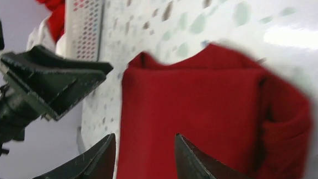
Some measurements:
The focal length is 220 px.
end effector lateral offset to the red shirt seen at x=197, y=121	4.8 cm to the right
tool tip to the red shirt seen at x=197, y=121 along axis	3.9 cm
